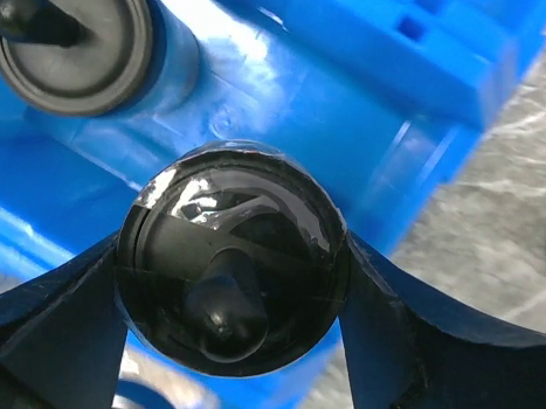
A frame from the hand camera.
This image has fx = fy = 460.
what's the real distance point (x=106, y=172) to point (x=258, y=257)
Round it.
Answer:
Around 19 centimeters
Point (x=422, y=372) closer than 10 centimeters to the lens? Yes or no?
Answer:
Yes
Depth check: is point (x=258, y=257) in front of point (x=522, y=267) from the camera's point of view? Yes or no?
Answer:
Yes
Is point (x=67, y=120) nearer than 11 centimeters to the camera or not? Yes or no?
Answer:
No
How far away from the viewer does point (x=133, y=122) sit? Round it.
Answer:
Around 27 centimeters
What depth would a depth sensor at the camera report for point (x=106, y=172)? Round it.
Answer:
Around 28 centimeters
